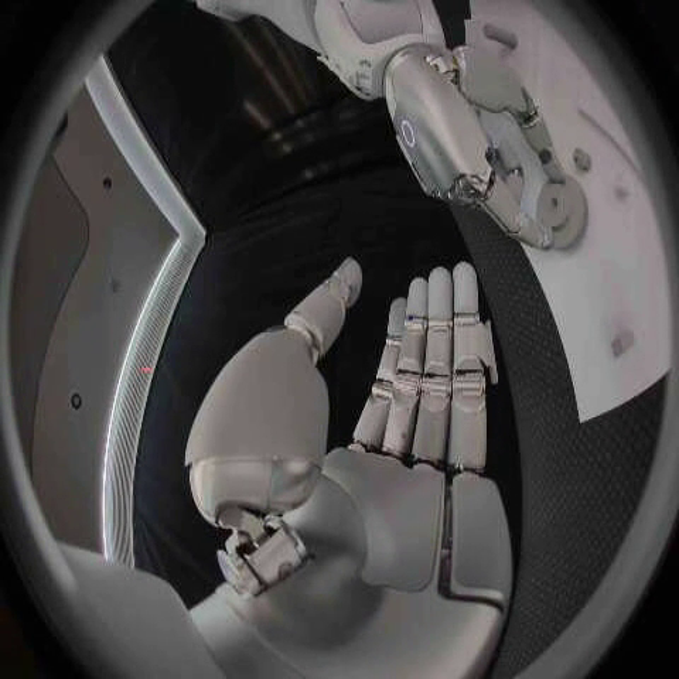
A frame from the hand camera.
- distance from camera to the point at column 331, row 147: 103.9 centimetres
- distance from camera to the point at column 348, row 198: 106.9 centimetres
- distance from camera to the point at column 211, row 268: 114.7 centimetres
